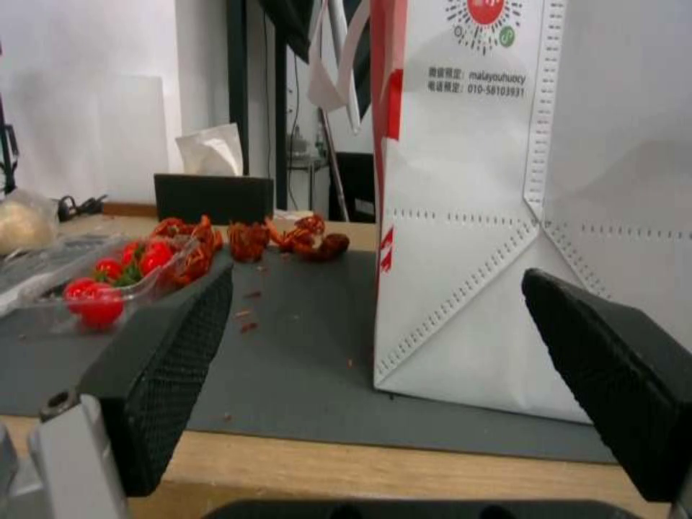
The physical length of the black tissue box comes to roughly 245 millimeters.
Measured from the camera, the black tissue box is 742 millimeters away.
